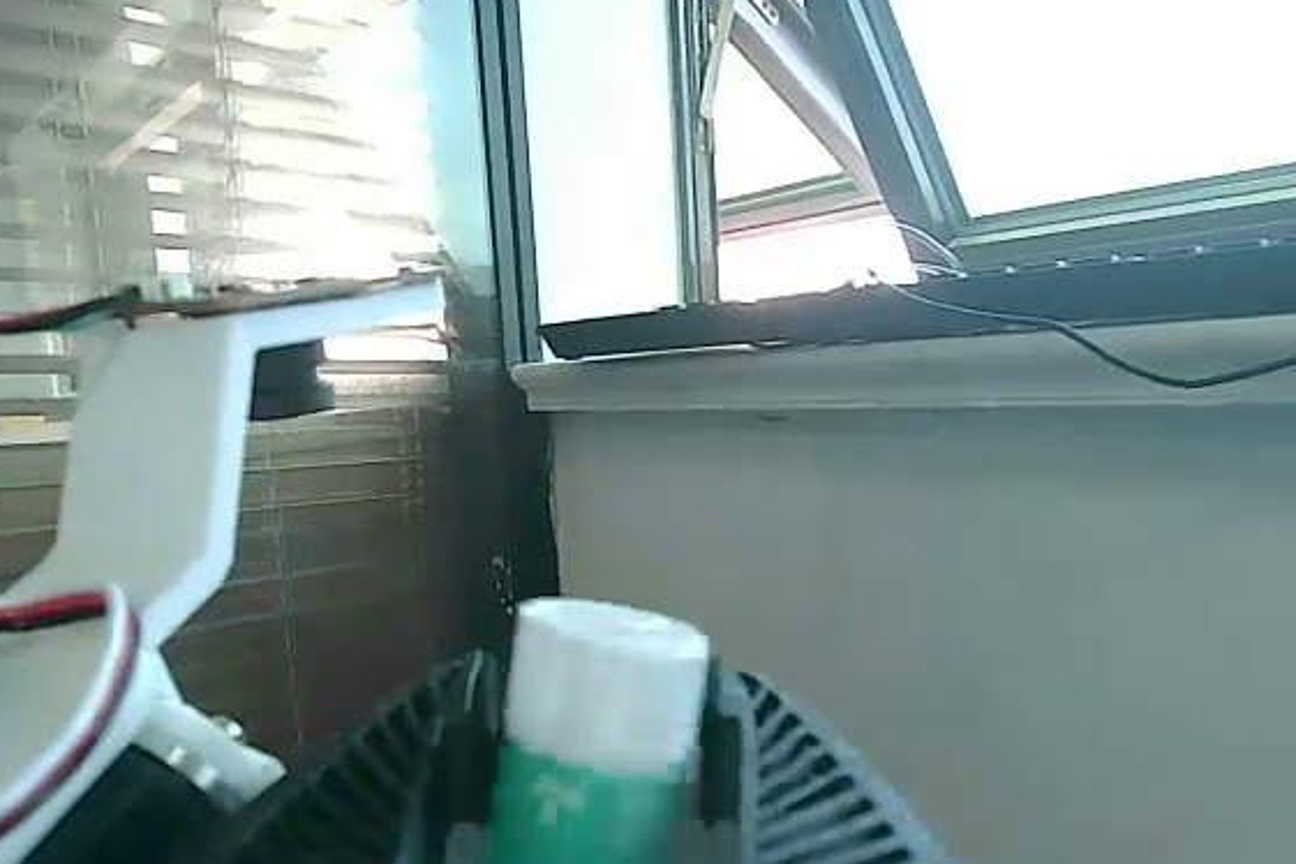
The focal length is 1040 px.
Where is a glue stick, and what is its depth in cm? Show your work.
Position in the image: (606, 689)
Edge pixels: (494, 816), (667, 845)
Size in the image = √((667 - 494)² + (845 - 816)²) = 175 px
Physical size ≈ 2.0 cm
Depth = focal length × physical size / size in the image = 1040 × 2.0 / 175 = 11.9 cm
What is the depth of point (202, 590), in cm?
12.0
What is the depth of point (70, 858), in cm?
10.2
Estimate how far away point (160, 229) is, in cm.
61.4
